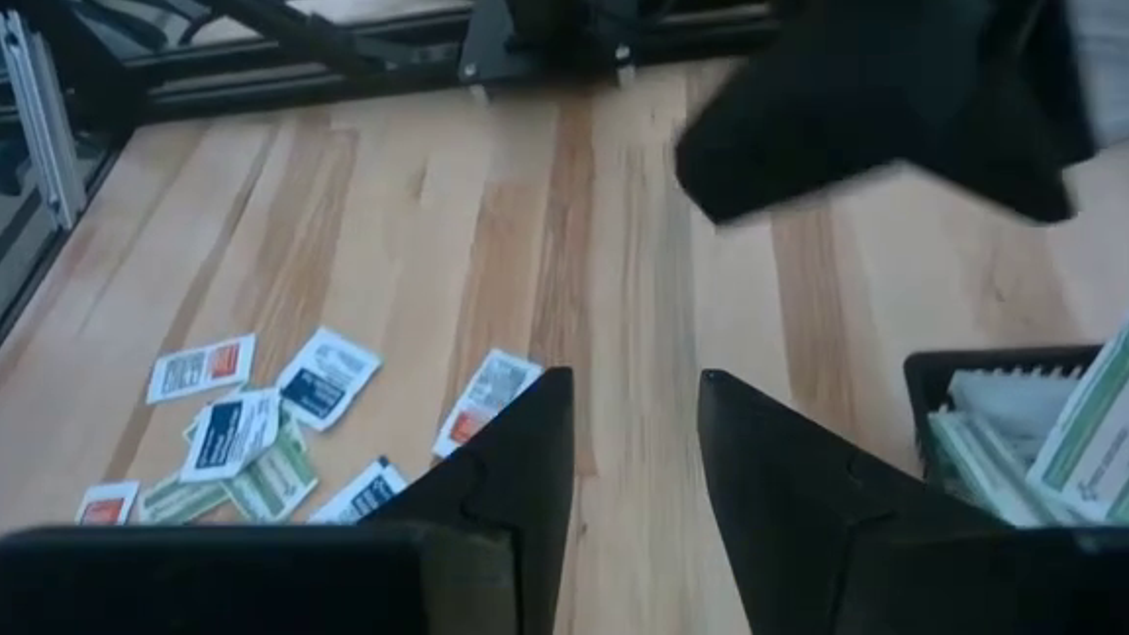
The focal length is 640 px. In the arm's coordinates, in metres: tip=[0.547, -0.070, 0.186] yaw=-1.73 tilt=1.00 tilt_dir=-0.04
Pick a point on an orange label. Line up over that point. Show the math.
Orange label: at (226, 357)
Spot straight below the gripper: (687, 597)
Gap right in the image ≈ -0.257 m
Gap up in the image ≈ 0.135 m
Image right, in the arm's axes = (cos(yaw), sin(yaw)) = (cos(-1.73), sin(-1.73)) = (-0.159, -0.987)
Image up, in the arm's axes = (-sin(yaw), cos(yaw)) = (0.987, -0.159)
Move = gap right × image right + gap up × image up = -0.257 × (-0.159, -0.987) + 0.135 × (0.987, -0.159) = (0.174, 0.232) m
Goal = tip + move = (0.547, -0.070) + (0.174, 0.232) = (0.721, 0.162) m
Distance to move = √(0.174² + 0.232²) = 0.290 m
Already lined up (within 0.02 m)? 0.290 ≥ 0.02, so no
